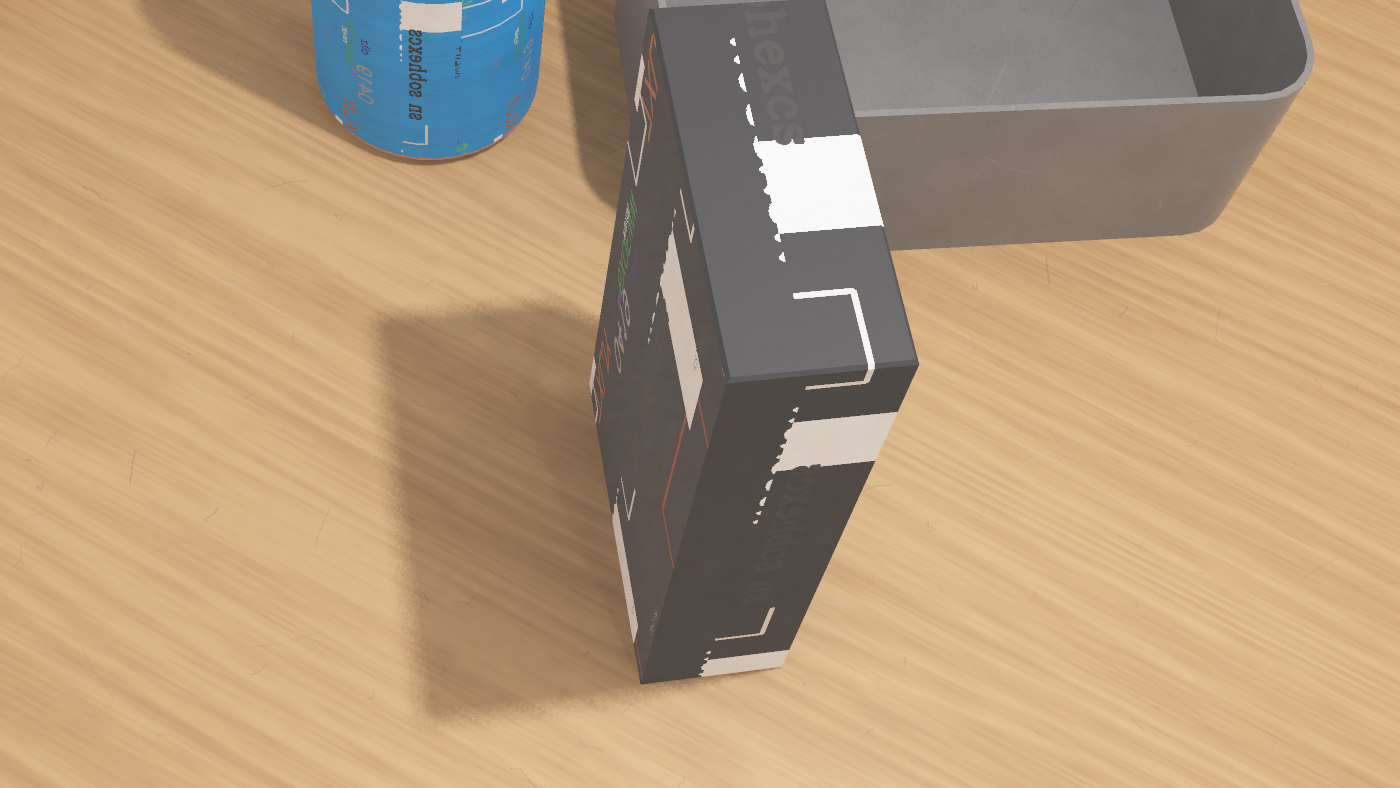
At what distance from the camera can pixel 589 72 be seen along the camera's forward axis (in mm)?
605

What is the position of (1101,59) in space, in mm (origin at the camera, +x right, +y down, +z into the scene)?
(128, -107, 629)

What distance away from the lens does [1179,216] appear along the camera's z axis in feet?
1.95

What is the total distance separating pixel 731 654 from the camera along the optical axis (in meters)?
0.50

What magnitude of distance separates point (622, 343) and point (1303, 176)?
0.25m

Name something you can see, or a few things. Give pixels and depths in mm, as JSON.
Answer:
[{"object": "box", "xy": [741, 334], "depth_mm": 374}]

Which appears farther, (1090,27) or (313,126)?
(1090,27)

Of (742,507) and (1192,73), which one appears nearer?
(742,507)

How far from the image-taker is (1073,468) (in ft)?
1.84

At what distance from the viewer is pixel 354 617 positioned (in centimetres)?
51.3

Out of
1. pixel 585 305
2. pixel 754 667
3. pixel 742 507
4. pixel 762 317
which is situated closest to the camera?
pixel 762 317

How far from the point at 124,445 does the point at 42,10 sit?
5.89 inches

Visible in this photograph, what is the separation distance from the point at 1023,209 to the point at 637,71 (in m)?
0.12

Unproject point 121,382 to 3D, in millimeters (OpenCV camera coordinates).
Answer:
(-157, -3, 536)

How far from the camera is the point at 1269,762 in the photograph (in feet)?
1.72

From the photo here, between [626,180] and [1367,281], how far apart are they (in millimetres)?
266

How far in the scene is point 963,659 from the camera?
1.733 feet

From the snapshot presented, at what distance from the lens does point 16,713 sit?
0.49 m
